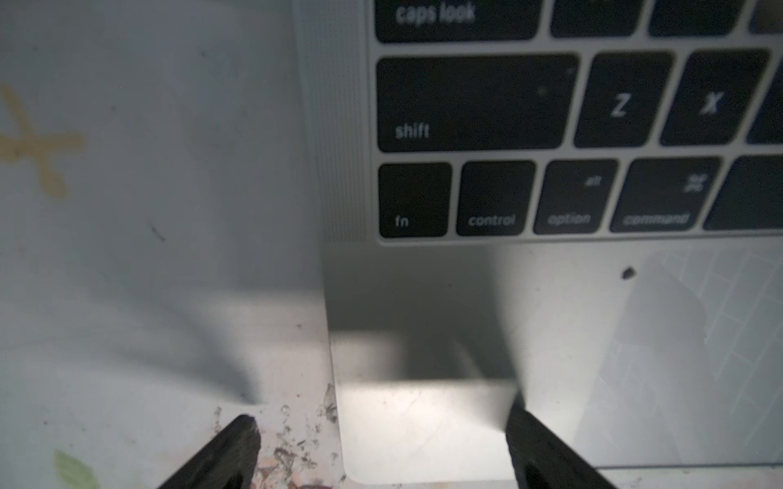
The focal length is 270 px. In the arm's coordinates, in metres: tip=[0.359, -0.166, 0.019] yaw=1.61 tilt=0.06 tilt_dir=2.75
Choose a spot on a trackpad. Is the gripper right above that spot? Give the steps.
Trackpad: at (698, 360)
Spot straight below the gripper: (383, 412)
Gap right in the image: about 0.098 m
Gap up in the image: about 0.023 m
Image right, in the arm's axes = (cos(yaw), sin(yaw)) = (cos(1.61), sin(1.61)) = (-0.039, 0.999)
Image up, in the arm's axes = (-sin(yaw), cos(yaw)) = (-0.999, -0.039)
Move = gap right * image right + gap up * image up = 0.098 * (-0.039, 0.999) + 0.023 * (-0.999, -0.039) = (-0.027, 0.097) m
New position = tip + move = (0.359, -0.166) + (-0.027, 0.097) = (0.332, -0.069) m
Length of the move = sqrt((-0.027)^2 + 0.097^2) = 0.101 m
Lined up (within 0.02 m)? 0.101 >= 0.02, so no
